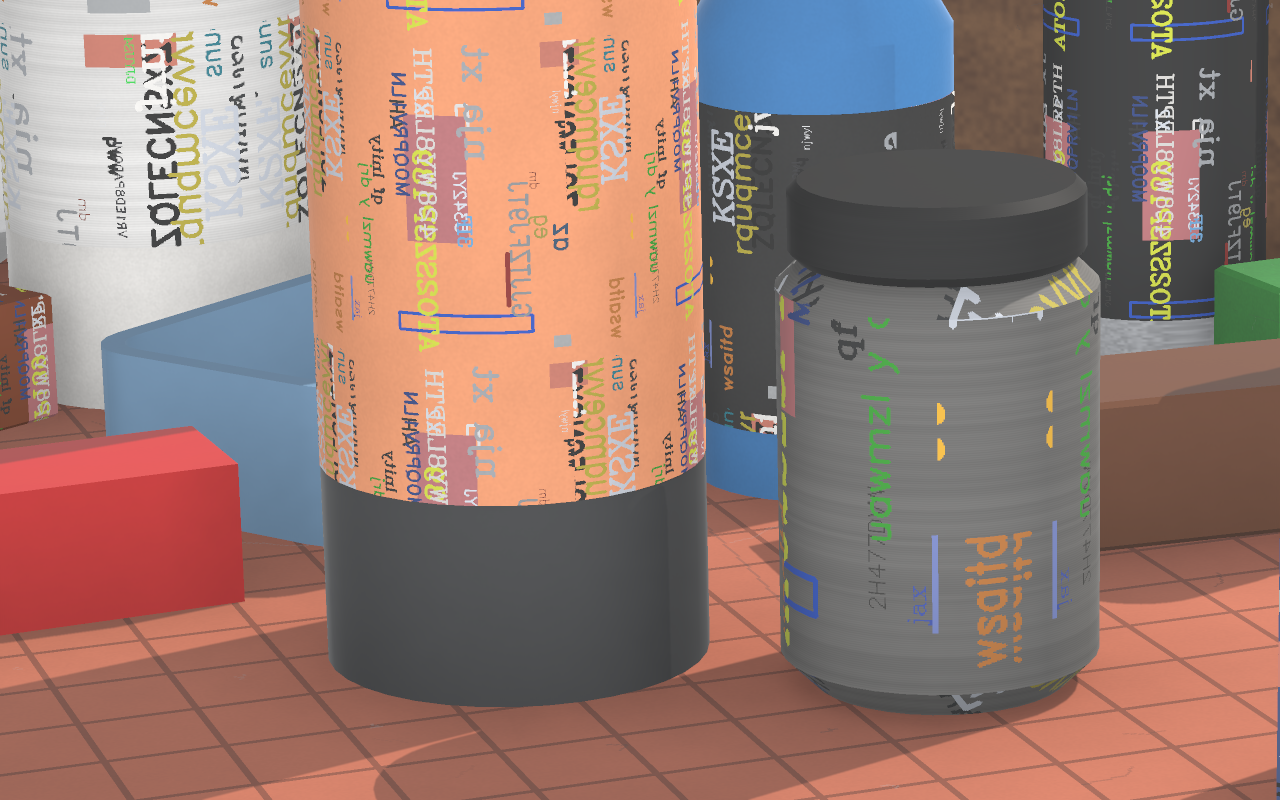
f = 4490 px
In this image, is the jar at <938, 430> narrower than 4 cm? no
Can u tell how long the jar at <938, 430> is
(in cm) 10.9
